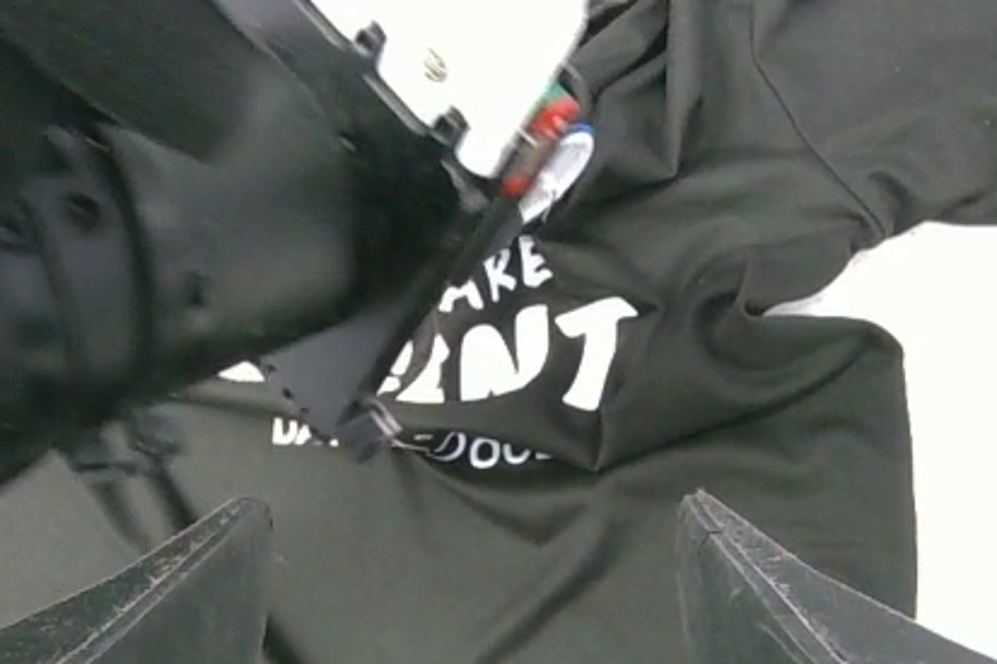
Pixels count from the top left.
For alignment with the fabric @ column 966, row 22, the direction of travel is right.
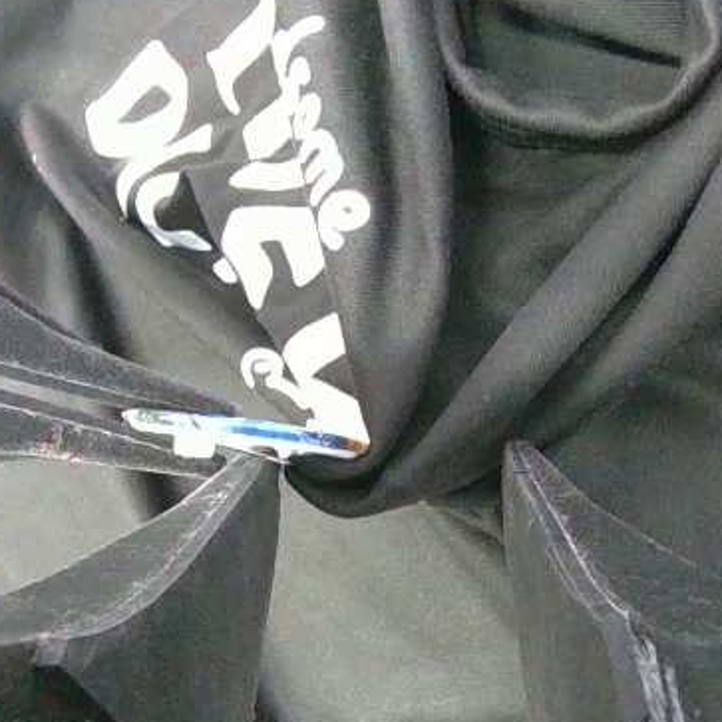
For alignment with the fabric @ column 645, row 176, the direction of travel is right.
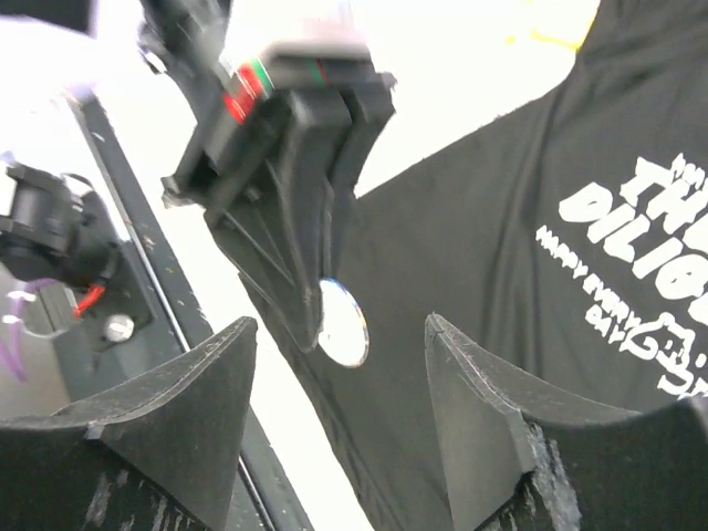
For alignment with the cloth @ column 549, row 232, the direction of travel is right.
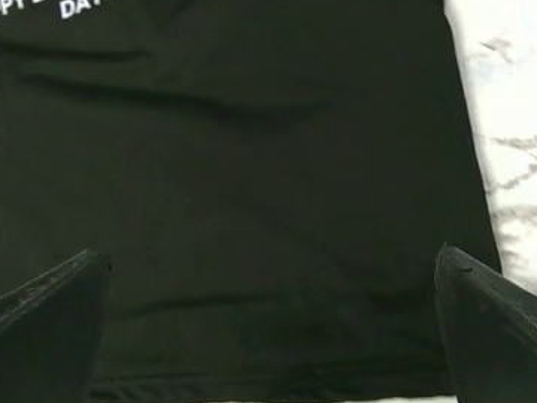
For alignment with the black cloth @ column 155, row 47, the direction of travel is left.
